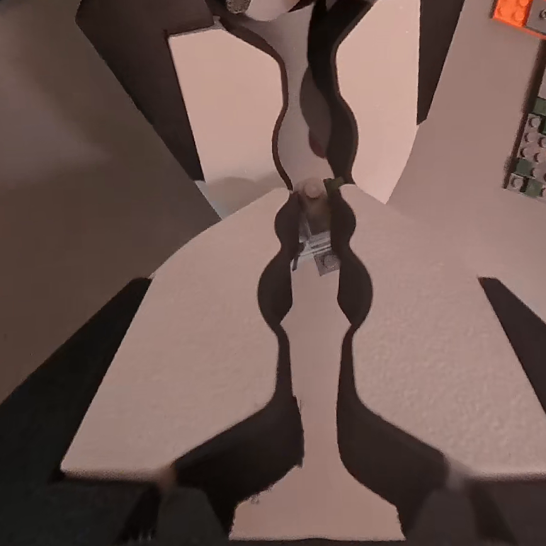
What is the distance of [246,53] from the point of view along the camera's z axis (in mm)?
124

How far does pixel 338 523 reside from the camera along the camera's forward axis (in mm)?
252

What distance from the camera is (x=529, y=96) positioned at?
0.24 metres

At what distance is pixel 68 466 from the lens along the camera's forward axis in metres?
0.07

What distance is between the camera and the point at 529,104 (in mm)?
242

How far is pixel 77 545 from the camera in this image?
61 mm

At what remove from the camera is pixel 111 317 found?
0.09 m
